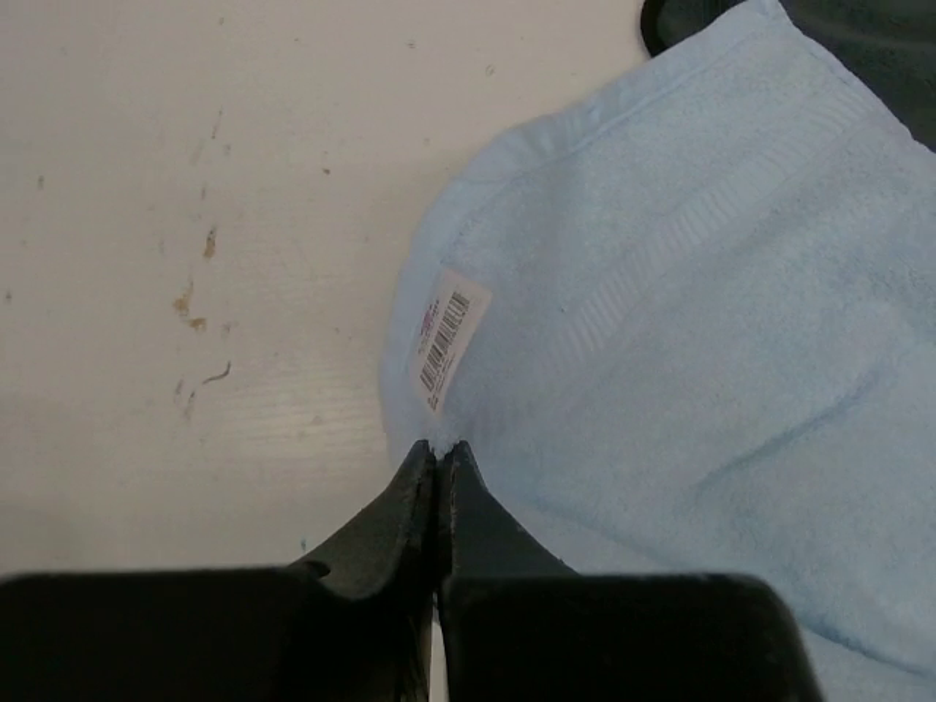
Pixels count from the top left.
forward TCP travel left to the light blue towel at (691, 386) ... 7.8 cm
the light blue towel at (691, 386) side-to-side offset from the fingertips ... 10.4 cm to the right
